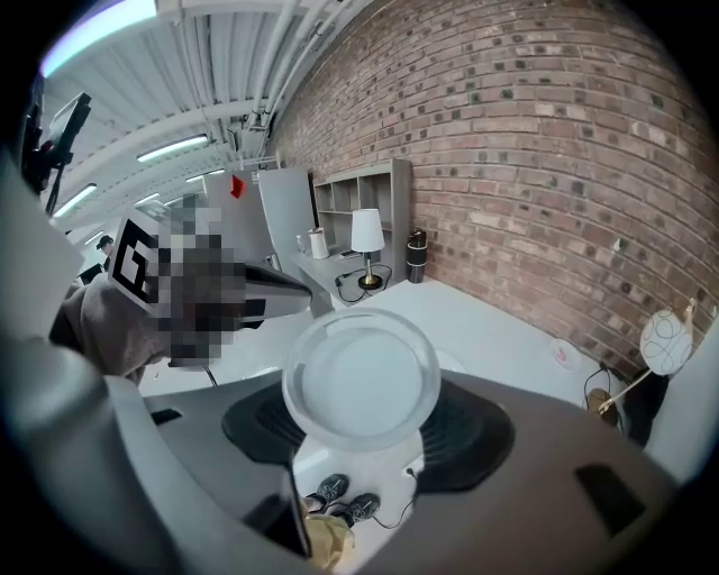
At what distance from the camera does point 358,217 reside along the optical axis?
683mm

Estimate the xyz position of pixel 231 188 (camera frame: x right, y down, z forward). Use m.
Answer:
(-1.050, -0.787, 1.022)

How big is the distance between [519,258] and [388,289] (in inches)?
21.99

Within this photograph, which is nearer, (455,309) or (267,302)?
(267,302)

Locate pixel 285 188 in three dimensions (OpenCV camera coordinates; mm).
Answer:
(-758, -955, 1402)

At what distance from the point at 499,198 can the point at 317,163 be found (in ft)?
5.12

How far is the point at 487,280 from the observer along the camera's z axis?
24.39 inches

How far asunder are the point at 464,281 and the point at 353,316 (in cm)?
78.4

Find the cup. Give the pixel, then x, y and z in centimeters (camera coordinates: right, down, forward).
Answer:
(361, 377), at (-0.2, 3.4, 5.9)

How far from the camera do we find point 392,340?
0.07 m

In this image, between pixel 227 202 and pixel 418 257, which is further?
pixel 227 202

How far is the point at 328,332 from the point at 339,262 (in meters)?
1.12

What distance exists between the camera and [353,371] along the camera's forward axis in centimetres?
6.1

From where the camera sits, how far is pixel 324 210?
1329 millimetres

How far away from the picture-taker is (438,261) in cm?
79.2

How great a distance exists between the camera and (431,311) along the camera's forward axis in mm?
641

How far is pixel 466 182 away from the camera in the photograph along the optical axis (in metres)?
0.54
